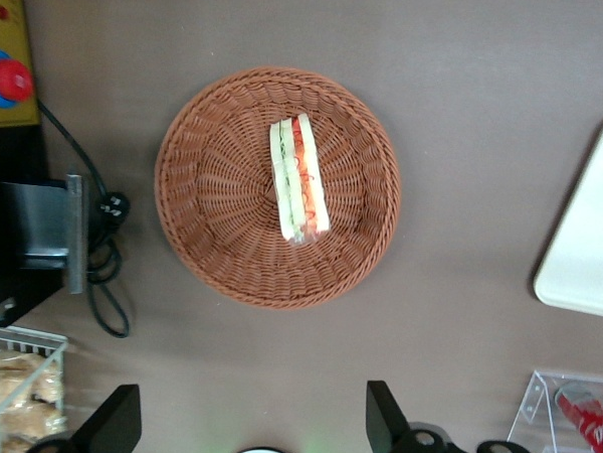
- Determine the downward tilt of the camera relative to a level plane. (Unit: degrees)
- 72 degrees.
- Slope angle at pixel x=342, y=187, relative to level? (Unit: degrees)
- 6 degrees.
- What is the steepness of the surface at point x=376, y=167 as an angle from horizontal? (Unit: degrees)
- 62 degrees.
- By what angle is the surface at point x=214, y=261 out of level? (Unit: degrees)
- 56 degrees.
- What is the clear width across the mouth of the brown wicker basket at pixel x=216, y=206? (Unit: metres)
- 0.273 m.
